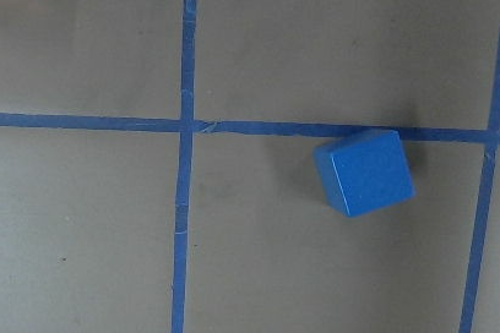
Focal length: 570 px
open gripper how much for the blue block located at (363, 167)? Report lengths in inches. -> About 2.3 inches across.
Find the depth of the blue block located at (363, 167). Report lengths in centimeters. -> It's about 39.4 centimeters away.
